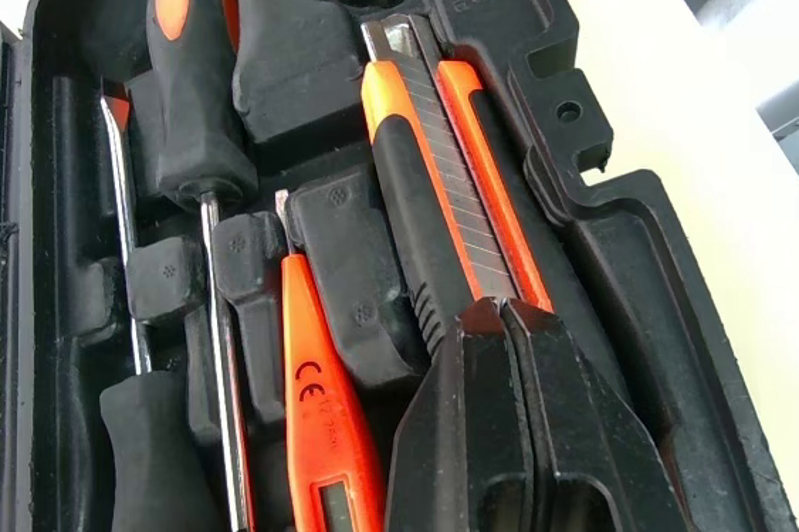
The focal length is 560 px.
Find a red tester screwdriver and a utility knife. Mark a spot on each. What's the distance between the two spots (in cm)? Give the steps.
Red tester screwdriver: at (320, 429), depth: about 10.9 cm
Utility knife: at (442, 162), depth: about 11.9 cm
Gap in the image plane: about 5.9 cm
Depth gap = 11.9 - 10.9 = 1.0 cm
Straight-line distance = sqrt(gap in the image plane^2 + depth gap^2) = sqrt(5.9^2 + 1.0^2) = 6.0 cm
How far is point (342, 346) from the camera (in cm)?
11.2
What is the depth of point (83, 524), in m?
0.114
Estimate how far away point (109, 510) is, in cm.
11.8
